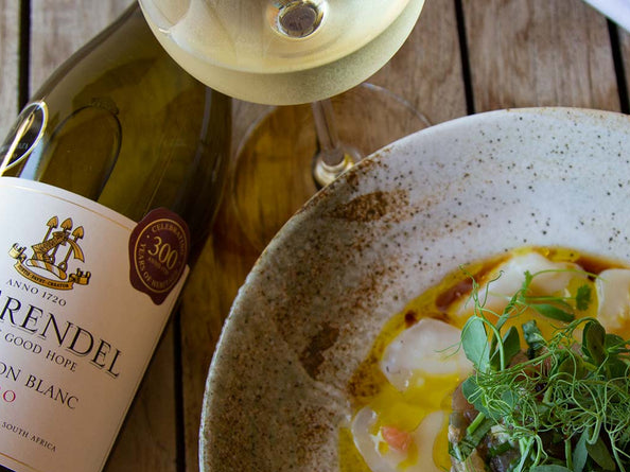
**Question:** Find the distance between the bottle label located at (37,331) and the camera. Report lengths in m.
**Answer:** 0.418 meters

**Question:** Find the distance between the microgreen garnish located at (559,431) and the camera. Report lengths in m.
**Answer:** 0.430 meters

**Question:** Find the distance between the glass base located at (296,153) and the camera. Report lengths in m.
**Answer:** 0.505 meters

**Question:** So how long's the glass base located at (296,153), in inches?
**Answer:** 3.6 inches

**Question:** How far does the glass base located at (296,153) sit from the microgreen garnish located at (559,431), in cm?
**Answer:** 16.4 centimeters

